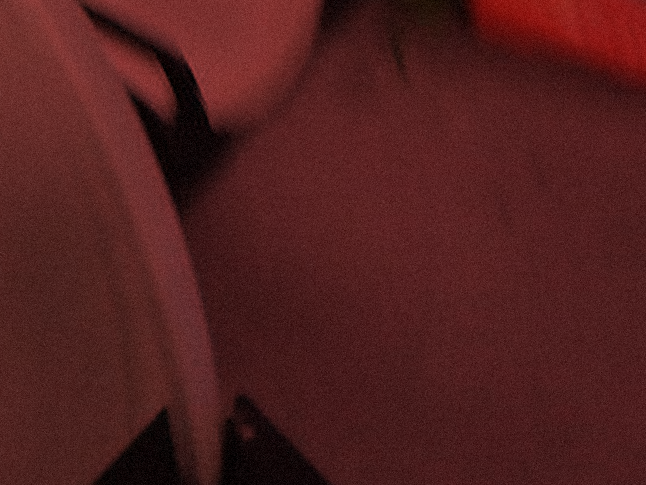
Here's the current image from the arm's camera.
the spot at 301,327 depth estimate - 45.9cm
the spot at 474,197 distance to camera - 46.6cm
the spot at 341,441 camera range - 43.7cm
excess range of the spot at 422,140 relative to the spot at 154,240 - 37.3cm
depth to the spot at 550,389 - 42.8cm
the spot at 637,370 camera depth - 42.4cm
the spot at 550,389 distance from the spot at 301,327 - 10.3cm
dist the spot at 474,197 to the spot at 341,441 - 11.8cm
